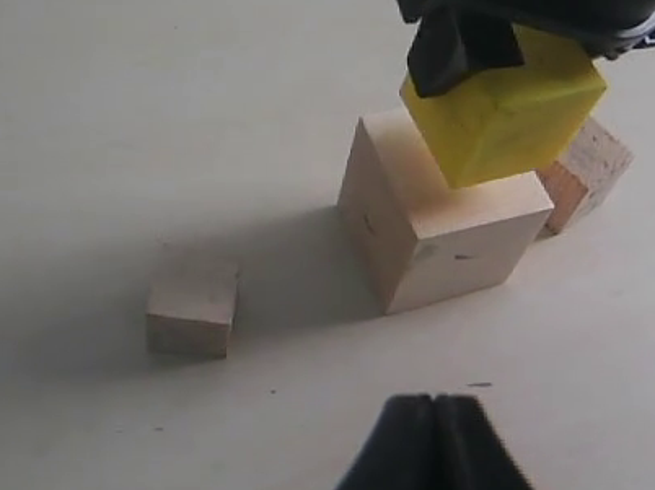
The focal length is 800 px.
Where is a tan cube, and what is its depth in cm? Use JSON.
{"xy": [432, 241], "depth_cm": 38.6}
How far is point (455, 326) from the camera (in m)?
0.450
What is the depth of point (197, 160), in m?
0.469
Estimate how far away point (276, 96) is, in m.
0.510
